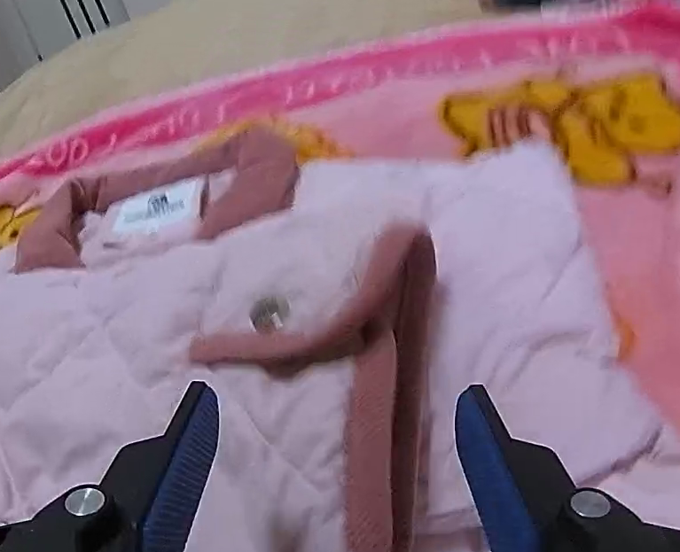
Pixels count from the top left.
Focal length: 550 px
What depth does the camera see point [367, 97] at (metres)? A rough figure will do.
0.50
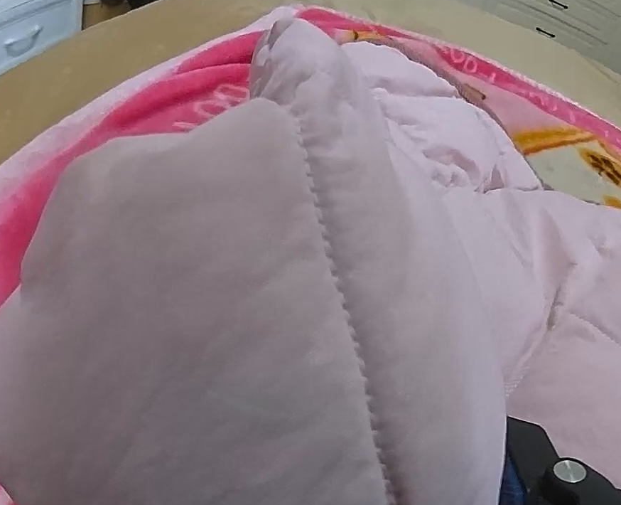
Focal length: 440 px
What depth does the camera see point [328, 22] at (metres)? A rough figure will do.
0.63
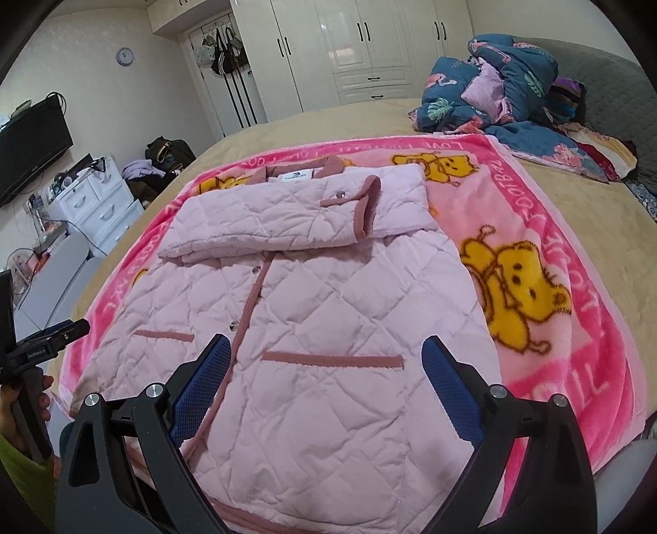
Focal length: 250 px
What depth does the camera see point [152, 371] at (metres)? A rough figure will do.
0.25
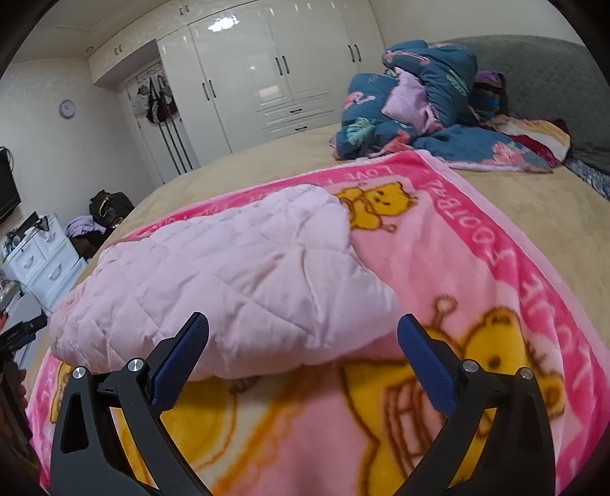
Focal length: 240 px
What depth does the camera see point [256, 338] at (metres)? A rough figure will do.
0.17
